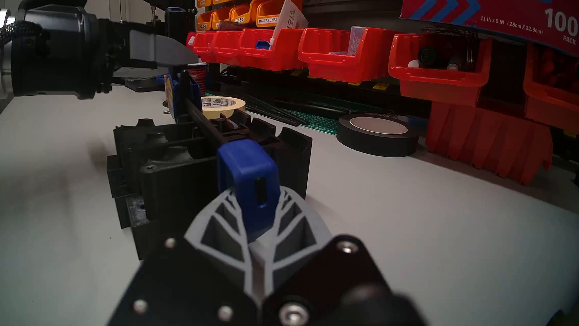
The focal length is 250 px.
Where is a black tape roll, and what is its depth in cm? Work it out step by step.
Pixel: (375, 134)
Endpoints: (337, 127), (417, 142)
Size in pixels = √((417 − 337)² + (142 − 127)²) = 81 px
Physical size ≈ 10.3 cm
Depth = focal length × physical size ÷ size in pixels = 250 × 10.3 ÷ 81 = 31.8 cm
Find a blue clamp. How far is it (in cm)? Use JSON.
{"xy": [244, 168], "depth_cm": 10.9}
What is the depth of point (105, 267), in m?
0.134
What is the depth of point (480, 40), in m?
0.214
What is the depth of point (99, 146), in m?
0.305
